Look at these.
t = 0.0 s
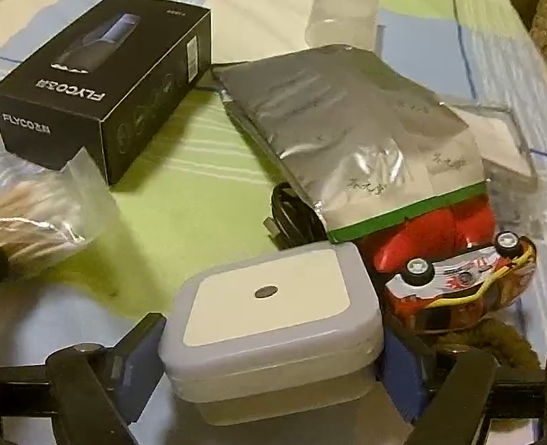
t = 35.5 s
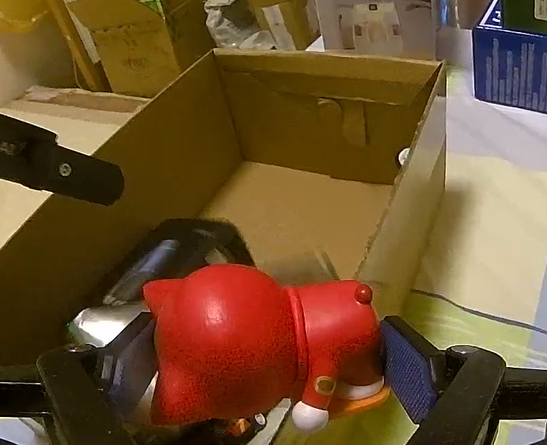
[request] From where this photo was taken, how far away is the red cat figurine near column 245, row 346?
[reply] 0.114 m
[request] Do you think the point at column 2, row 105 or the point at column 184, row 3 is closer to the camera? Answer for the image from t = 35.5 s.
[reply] The point at column 184, row 3
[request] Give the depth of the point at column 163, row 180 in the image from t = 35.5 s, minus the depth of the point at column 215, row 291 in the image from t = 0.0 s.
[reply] 0.281 m
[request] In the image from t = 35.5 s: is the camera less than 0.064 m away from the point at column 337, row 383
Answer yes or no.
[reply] No
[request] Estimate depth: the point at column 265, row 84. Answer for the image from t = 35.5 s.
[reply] 0.436 m
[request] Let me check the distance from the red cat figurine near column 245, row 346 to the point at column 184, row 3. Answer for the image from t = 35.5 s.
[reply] 1.190 m
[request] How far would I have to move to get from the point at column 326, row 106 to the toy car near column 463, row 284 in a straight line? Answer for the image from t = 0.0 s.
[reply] 0.100 m
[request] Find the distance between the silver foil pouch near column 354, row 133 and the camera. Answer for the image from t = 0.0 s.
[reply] 0.206 m
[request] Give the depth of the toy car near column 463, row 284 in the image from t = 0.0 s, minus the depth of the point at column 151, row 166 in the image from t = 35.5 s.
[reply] -0.226 m
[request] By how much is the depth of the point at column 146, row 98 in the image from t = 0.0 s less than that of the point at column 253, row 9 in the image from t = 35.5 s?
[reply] 0.872 m
